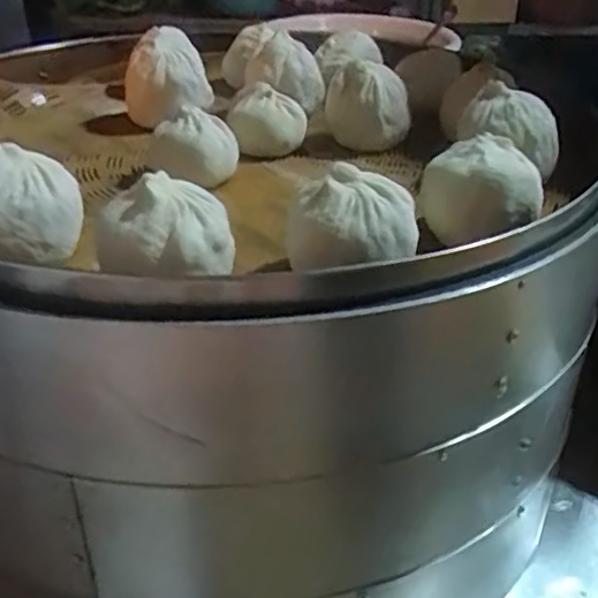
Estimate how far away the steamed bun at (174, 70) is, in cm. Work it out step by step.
Endpoints: (153, 27), (153, 129)
Real size ≈ 8.0 cm
Apparent size = 129 − 27 = 102 px
Focal length ≈ 720 px
Distance from the camera = focal length × real size / apparent size = 720 × 8.0 / 102 = 56.5 cm
